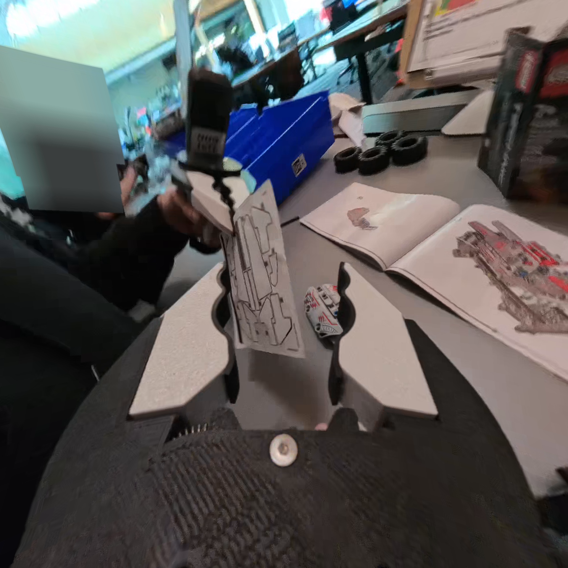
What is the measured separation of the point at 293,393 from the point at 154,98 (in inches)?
231.59

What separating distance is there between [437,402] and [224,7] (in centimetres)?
646.6

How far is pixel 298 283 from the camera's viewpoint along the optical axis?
1.067 ft

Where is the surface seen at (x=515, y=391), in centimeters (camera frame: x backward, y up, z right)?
(-16.9, -7.6, 16.4)

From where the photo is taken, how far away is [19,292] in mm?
181

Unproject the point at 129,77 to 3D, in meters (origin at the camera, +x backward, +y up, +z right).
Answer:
(-4.225, 3.653, -2.735)

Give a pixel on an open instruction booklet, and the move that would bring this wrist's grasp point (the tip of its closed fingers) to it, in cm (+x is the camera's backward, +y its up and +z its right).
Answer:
(430, 245), offset (-10.9, 2.7, 16.1)

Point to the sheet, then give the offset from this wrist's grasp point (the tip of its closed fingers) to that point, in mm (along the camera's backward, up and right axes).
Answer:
(264,276), offset (-18, -9, -14)

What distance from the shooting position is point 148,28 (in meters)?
4.163

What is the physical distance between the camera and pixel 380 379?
6.8 centimetres

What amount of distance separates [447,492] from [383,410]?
0.019m

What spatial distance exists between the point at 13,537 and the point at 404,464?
17.4 centimetres

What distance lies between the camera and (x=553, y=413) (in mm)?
154

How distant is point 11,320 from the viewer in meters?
0.163

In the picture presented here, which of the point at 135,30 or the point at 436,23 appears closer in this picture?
the point at 436,23

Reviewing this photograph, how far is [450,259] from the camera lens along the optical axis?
243 mm

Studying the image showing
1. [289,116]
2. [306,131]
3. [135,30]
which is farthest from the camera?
[135,30]

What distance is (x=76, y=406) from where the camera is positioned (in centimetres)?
15.6

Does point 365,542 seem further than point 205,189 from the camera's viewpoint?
No
